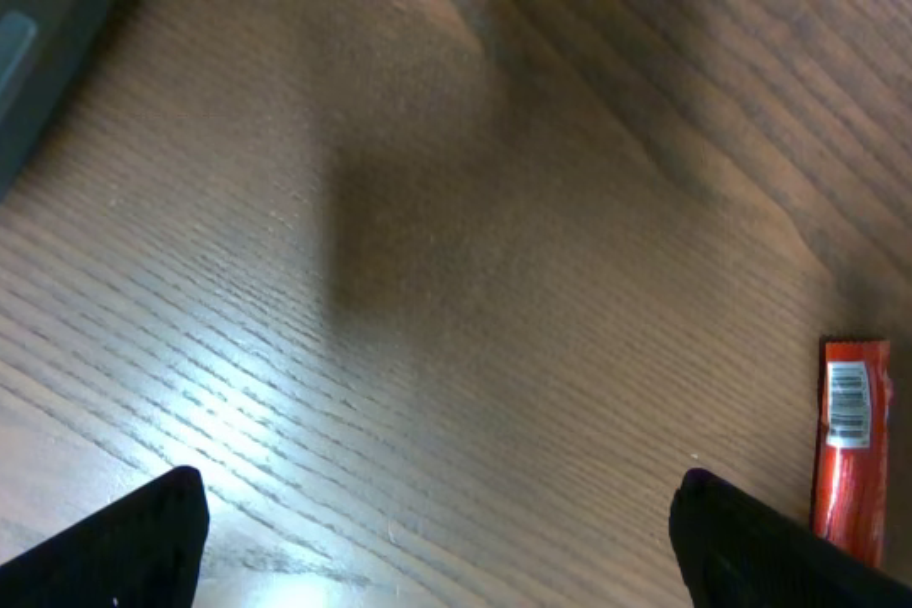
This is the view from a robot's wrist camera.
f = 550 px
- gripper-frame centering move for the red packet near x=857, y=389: Right 167 millimeters / down 52 millimeters
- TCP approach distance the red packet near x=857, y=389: 107 millimeters
